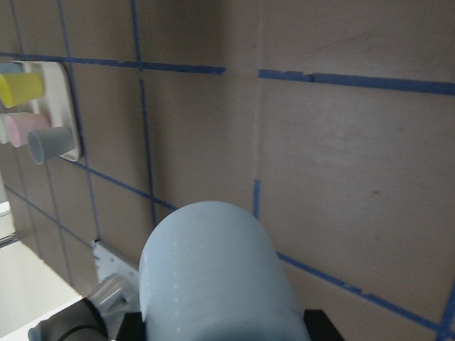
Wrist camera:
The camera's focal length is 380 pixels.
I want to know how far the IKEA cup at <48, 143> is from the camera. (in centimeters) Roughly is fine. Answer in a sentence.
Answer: The IKEA cup at <48, 143> is at a depth of 82 cm.
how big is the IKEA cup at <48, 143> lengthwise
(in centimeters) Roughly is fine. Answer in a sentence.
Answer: In real life, the IKEA cup at <48, 143> is about 10 cm long.
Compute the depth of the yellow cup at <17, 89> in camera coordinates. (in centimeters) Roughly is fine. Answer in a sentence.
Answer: The range from the camera to the yellow cup at <17, 89> is 83 cm.
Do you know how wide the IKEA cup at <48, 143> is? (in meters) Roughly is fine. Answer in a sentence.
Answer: The IKEA cup at <48, 143> is approximately 0.06 m in width.
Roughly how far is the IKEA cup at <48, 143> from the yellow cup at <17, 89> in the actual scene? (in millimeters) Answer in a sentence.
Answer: The distance from the IKEA cup at <48, 143> to the yellow cup at <17, 89> is 139 mm.
